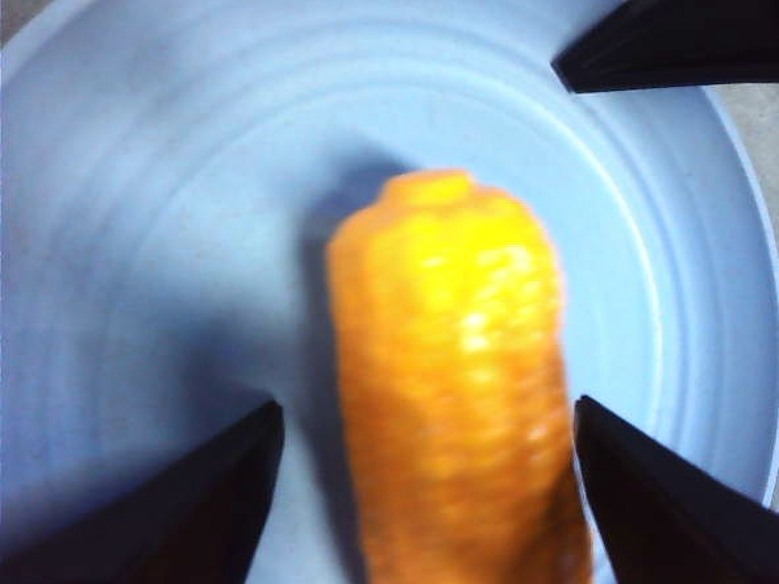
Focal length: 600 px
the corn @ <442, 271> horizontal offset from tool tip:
right by 0.1 cm
